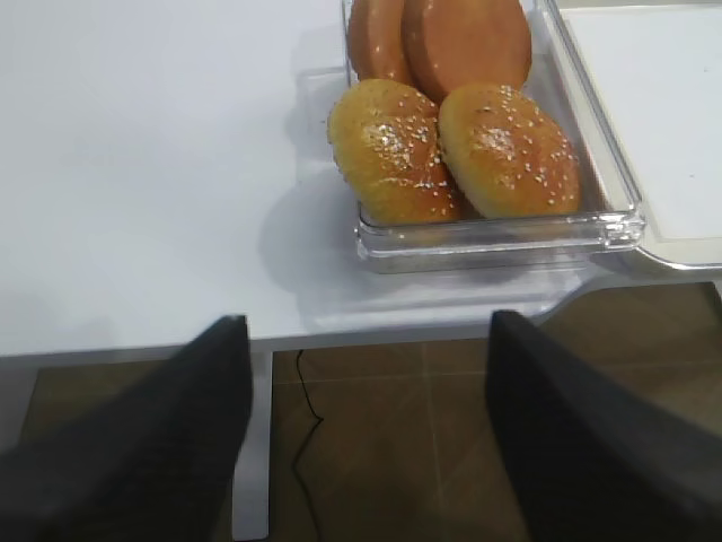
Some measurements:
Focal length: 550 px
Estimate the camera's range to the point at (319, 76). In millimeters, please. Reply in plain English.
From where the picture was taken, the point at (319, 76) is about 390 millimeters away.
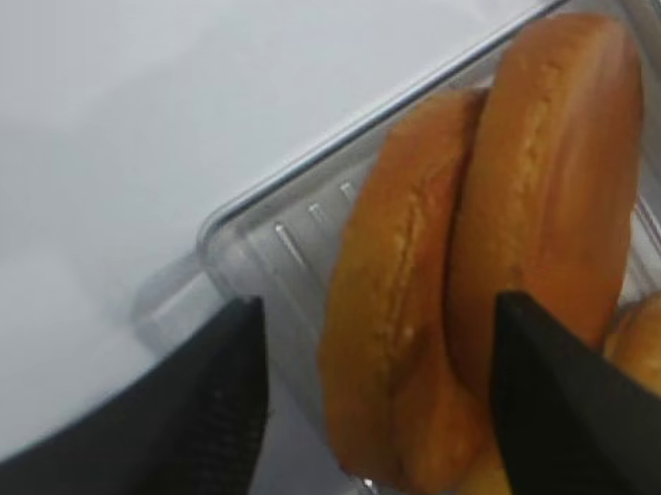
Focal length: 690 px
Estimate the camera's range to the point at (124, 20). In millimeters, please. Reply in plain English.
From where the picture was taken, the point at (124, 20) is about 191 millimeters away.
